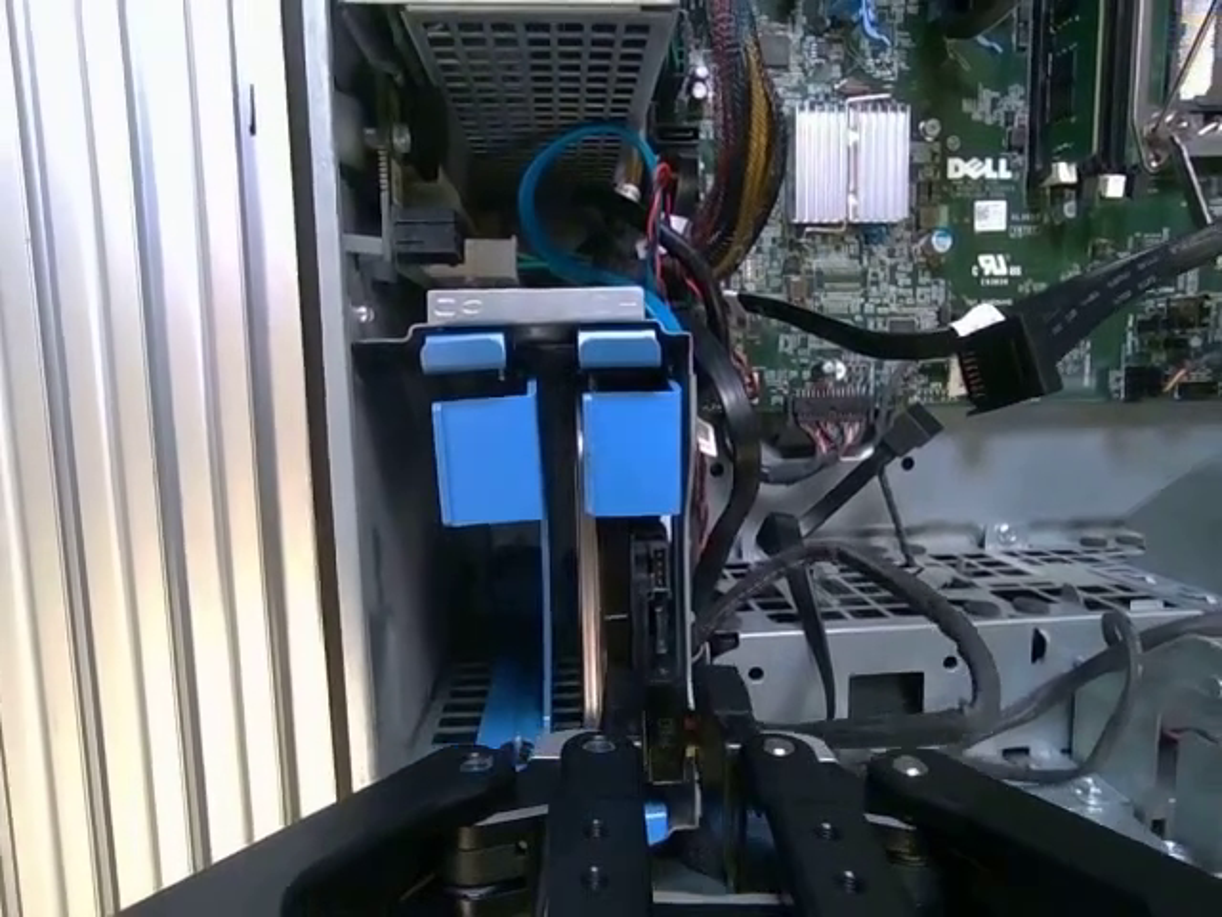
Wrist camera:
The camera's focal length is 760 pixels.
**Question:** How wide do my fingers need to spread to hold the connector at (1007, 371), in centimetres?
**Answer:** about 1.3 cm

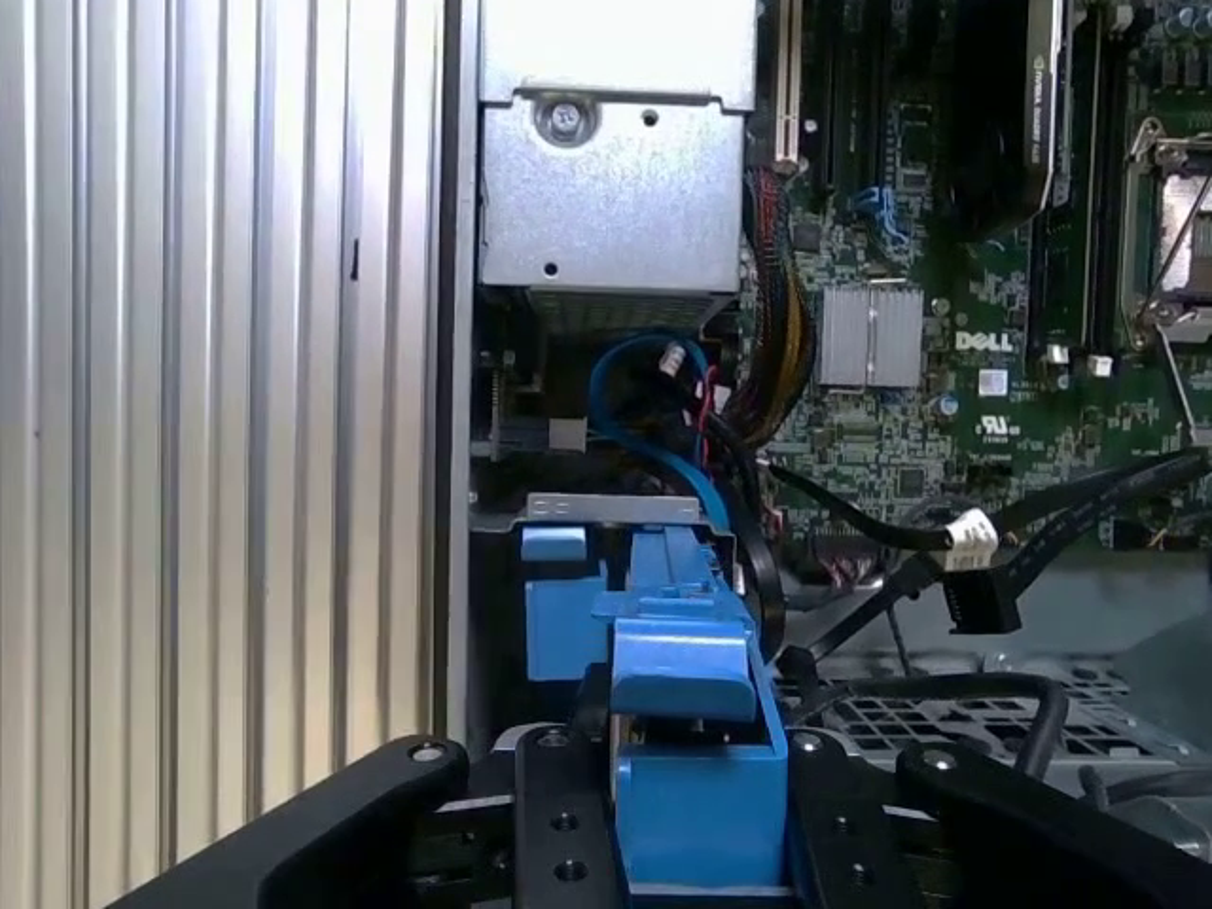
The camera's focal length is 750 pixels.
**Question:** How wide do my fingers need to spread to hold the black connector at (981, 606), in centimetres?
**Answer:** about 1.4 cm

